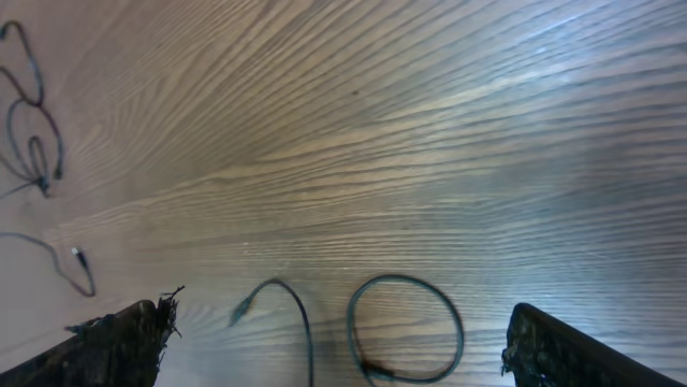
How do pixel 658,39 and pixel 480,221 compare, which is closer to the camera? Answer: The nearer one is pixel 658,39.
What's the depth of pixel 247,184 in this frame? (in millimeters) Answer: It's 357 mm away.
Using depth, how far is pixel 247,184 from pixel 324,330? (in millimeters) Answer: I'd say 167 mm.
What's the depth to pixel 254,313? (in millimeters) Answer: It's about 408 mm away.
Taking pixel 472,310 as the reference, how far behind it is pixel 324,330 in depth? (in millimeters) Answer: That's about 93 mm.
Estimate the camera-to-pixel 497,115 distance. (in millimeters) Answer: 214 mm.
